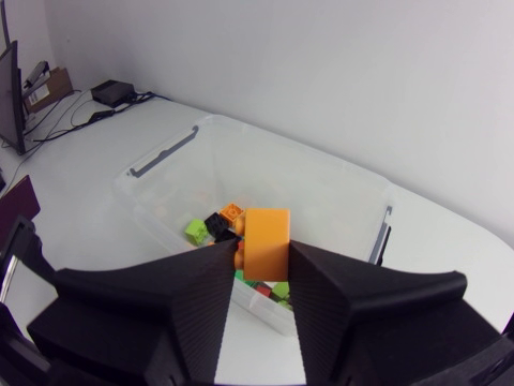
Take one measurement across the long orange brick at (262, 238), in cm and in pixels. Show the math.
True span ~ 3.1 cm
Opposite edges: (262, 208), (262, 280)
Span in pixels = 280 - 208 = 72 px
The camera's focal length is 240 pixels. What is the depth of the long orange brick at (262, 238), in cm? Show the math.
Distance from the camera = focal length * true span / span in pixels = 240 * 3.1 / 72 = 10.3 cm
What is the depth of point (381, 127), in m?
0.462
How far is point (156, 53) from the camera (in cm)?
70.4
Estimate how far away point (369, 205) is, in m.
0.266
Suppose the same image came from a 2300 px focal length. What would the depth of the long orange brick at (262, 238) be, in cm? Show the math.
Distance from the camera = focal length * true span / span in pixels = 2300 * 3.1 / 72 = 99.0 cm
